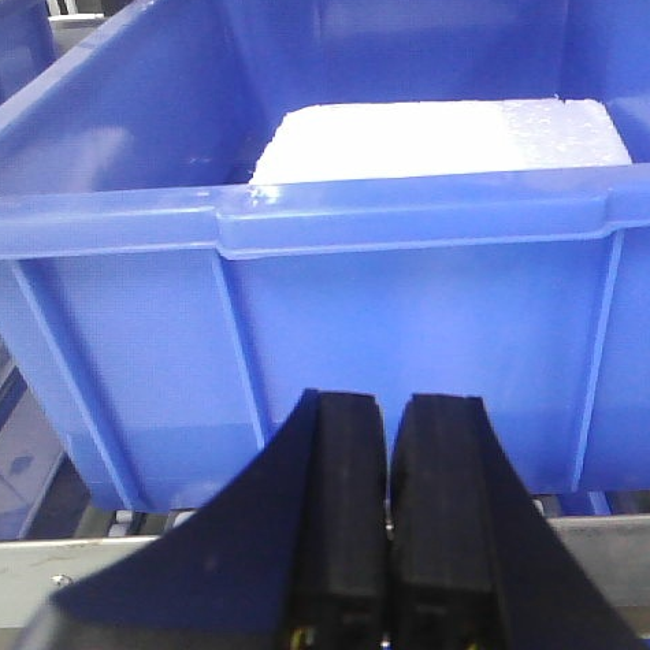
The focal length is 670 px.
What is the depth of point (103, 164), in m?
0.351
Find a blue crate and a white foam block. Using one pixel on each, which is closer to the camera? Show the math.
Blue crate: pixel (401, 255), depth ≈ 23.6 cm
White foam block: pixel (442, 137), depth ≈ 47.8 cm
Depths: 23.6 < 47.8
Closer to the camera: blue crate
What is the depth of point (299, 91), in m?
0.649
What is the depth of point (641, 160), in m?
0.442
